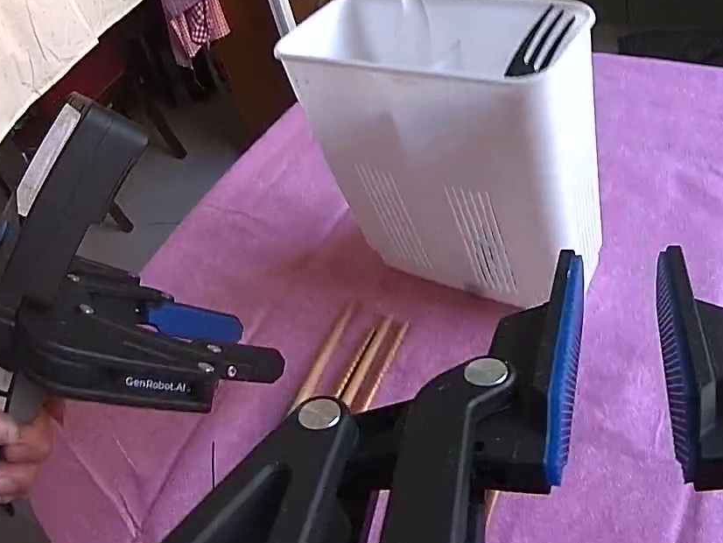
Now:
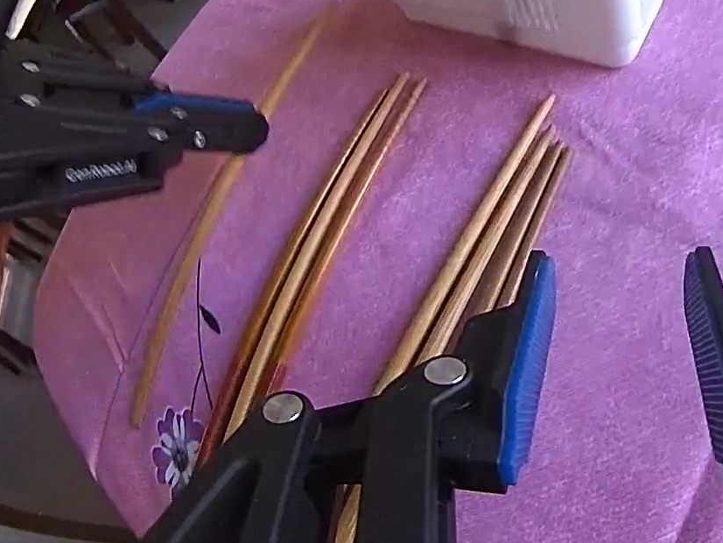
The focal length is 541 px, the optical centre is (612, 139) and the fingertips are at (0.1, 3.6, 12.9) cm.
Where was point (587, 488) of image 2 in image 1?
out of view
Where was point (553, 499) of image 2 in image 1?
out of view
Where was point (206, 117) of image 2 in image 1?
[236, 353]
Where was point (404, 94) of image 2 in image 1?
[390, 334]
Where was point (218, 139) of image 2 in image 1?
[246, 371]
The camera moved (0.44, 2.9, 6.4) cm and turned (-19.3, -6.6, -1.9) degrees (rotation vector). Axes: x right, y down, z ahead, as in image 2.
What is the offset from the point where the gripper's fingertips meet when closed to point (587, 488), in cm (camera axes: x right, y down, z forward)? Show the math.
Same point in image 1: out of view, so can't triangulate
Depth by eye: about 14.7 cm
Right of the camera: about -0.8 cm
Down from the camera: about 11.2 cm
Offset = (right, down, depth) - fingertips = (-0.8, 11.2, 14.7) - (0.1, 3.6, 12.9) = (-0.9, 7.6, 1.8) cm
Would closing now pinch that exact spot? no
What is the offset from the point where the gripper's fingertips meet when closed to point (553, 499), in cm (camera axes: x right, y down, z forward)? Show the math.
Same point in image 1: out of view, so can't triangulate
Depth by eye: about 14.6 cm
Right of the camera: about -1.9 cm
Down from the camera: about 11.7 cm
Offset = (right, down, depth) - fingertips = (-1.9, 11.7, 14.6) - (0.1, 3.6, 12.9) = (-2.0, 8.1, 1.7) cm
Would closing now pinch that exact spot? no
